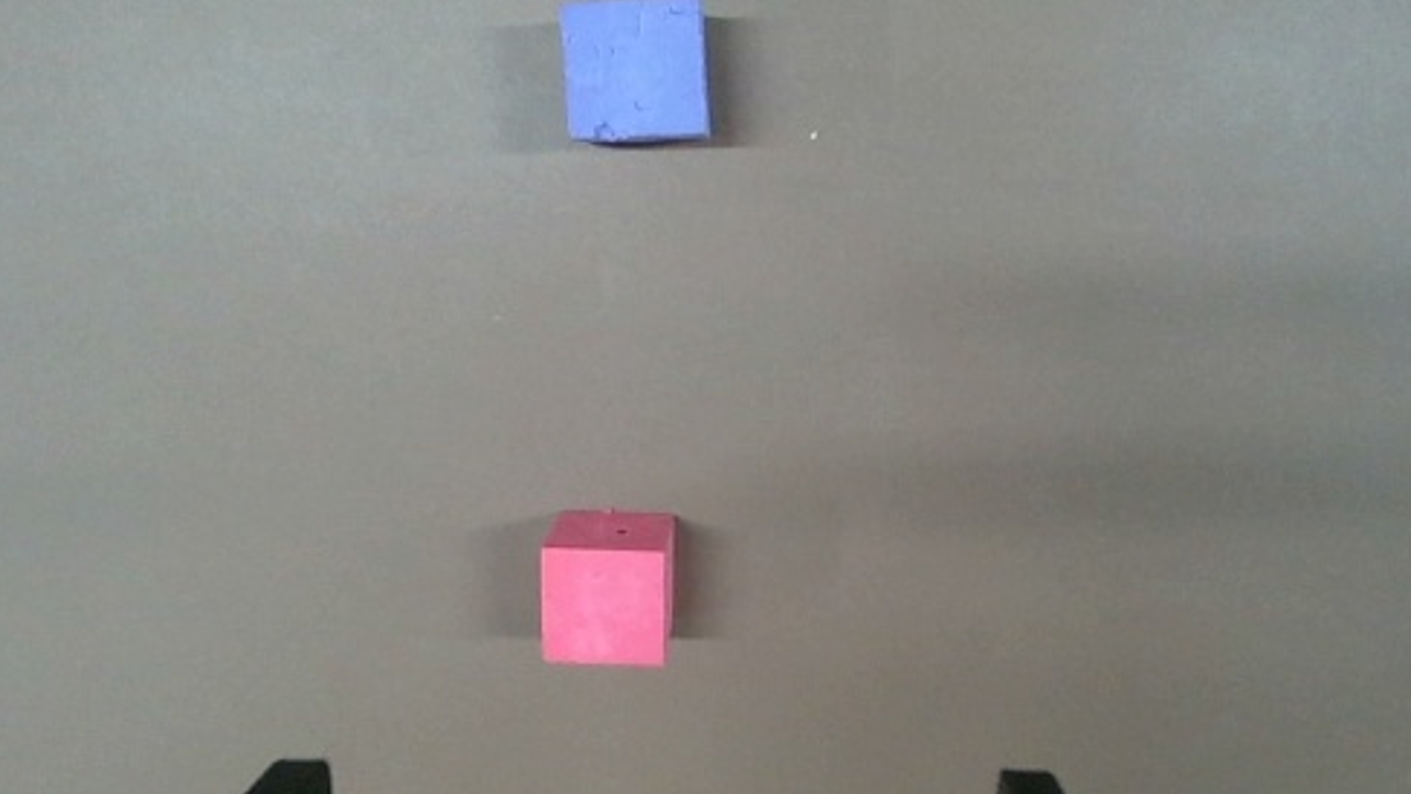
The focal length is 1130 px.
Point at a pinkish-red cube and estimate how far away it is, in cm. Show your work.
Pixel: (604, 586)
Endpoints: (609, 511), (609, 665)
Size in the image = 665 - 511 = 154 px
True size: about 7.9 cm
Depth = focal length * true size / size in the image = 1130 * 7.9 / 154 = 58.0 cm
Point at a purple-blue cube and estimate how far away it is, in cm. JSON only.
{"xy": [633, 73], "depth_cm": 49.3}
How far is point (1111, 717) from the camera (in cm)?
61.4
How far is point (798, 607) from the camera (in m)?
0.604
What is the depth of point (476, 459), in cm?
59.0
